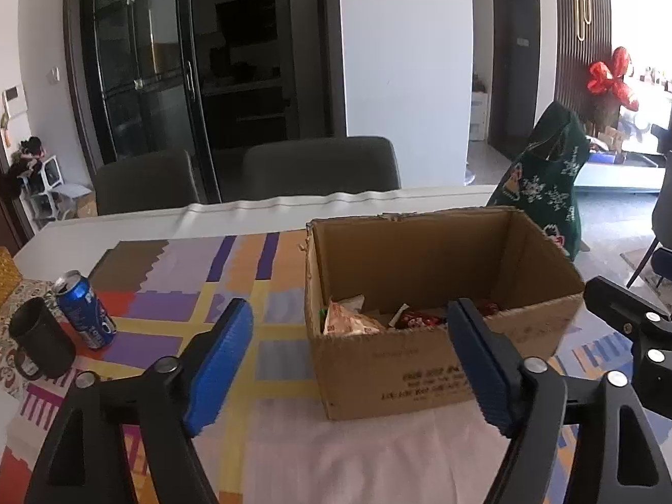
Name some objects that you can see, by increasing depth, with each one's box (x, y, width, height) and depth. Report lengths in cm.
brown cardboard box: [305, 207, 279, 213]; 35.0 cm
dark green floral bag: [487, 102, 102, 158]; 38.0 cm
gray chair: [242, 137, 159, 63]; 72.3 cm
gray chair: [93, 149, 107, 66]; 76.7 cm
brown cardboard box: [76, 192, 22, 26]; 134.6 cm

